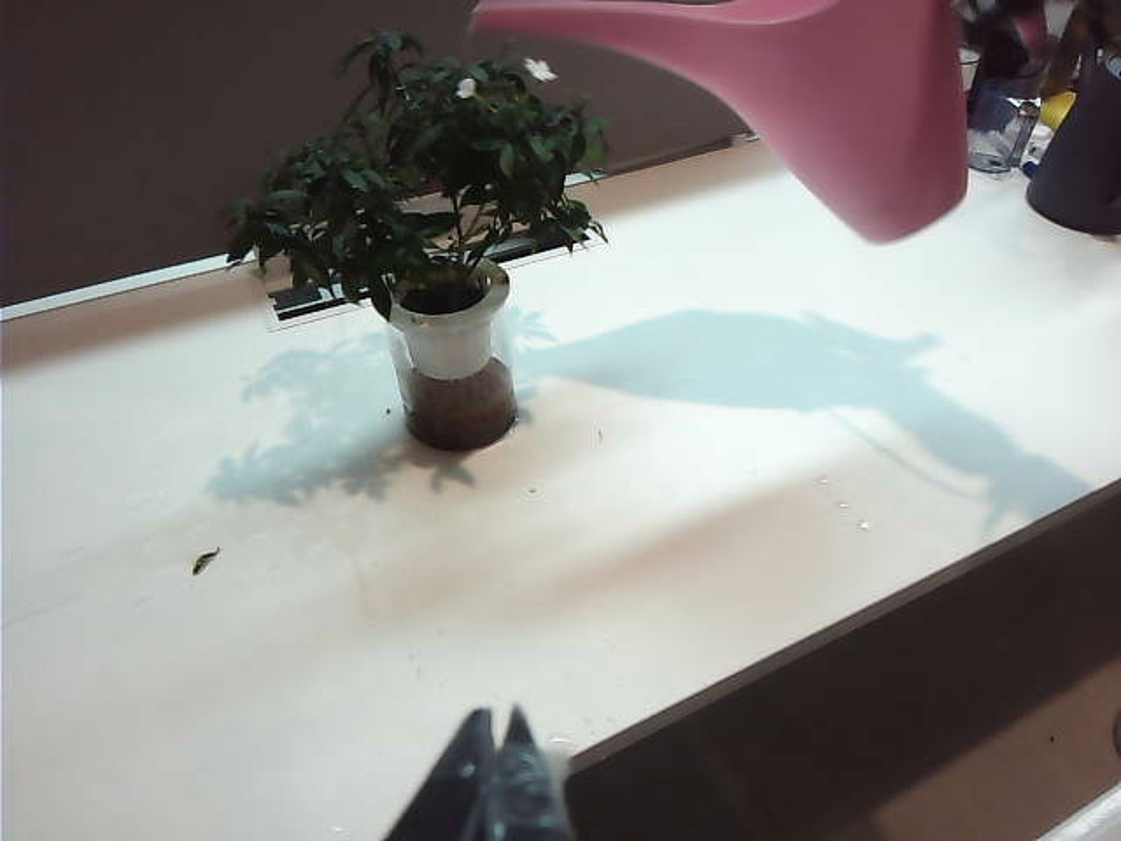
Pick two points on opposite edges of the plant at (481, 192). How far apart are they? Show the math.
True size ≈ 22.5 cm
Edge pixels: (287, 152), (589, 215)
Size in the image = sqrt((589 - 287)^2 + (215 - 152)^2) = 309 px
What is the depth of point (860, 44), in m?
0.50
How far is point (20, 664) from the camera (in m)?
0.55
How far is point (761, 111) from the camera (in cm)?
53.7
